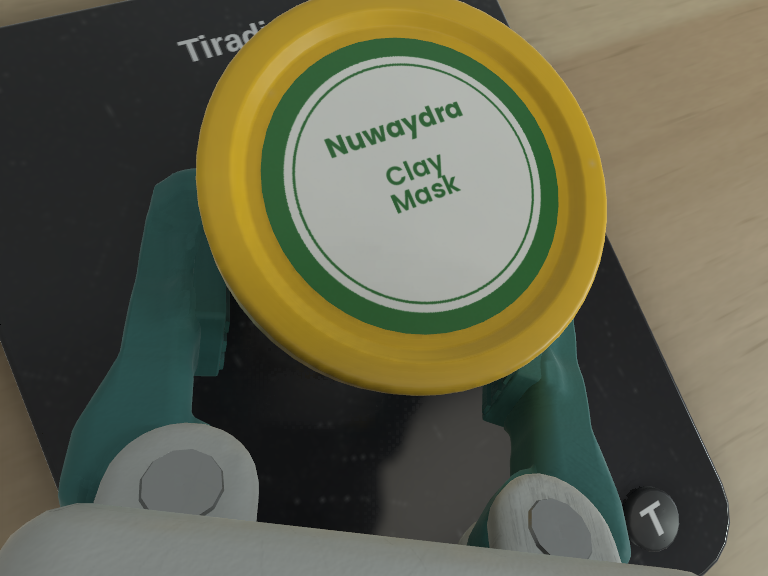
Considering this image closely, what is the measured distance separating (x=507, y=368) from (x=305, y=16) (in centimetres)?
6.5

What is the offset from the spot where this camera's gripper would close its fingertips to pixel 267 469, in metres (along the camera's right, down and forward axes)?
(-0.026, 0.055, 0.010)

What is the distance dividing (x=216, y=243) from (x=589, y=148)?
0.066 metres

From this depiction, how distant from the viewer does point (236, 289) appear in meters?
0.075

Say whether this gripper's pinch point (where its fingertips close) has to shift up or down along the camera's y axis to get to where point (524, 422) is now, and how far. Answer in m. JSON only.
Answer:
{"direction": "down", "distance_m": 0.033}

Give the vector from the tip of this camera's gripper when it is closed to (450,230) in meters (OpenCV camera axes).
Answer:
(0.015, -0.001, -0.037)

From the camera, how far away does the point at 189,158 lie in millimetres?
141

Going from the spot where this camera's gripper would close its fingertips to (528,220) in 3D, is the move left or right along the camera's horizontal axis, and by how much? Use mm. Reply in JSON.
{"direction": "right", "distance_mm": 29}

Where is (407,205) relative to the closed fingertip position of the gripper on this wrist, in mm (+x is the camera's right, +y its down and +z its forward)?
(8, -5, -38)

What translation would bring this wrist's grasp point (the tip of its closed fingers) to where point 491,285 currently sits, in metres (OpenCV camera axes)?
(0.021, 0.008, -0.037)

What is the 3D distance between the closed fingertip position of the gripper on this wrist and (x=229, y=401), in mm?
53

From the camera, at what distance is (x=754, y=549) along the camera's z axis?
0.182 metres

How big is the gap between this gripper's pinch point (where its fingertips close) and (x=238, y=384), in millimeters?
49

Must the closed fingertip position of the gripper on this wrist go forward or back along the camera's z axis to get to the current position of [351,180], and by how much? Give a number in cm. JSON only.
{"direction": "back", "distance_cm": 4.0}

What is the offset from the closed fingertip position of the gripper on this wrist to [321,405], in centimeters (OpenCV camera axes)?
(-1.3, 4.0, 1.6)

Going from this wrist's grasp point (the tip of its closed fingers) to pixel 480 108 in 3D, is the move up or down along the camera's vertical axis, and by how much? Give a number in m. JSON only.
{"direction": "up", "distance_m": 0.023}

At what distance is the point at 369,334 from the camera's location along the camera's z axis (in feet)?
0.263

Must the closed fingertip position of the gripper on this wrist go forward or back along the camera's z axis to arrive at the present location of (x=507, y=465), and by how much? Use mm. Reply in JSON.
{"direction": "forward", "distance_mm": 25}

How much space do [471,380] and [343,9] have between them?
0.210 ft

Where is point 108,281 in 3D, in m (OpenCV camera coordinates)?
(-0.070, -0.002, 0.131)
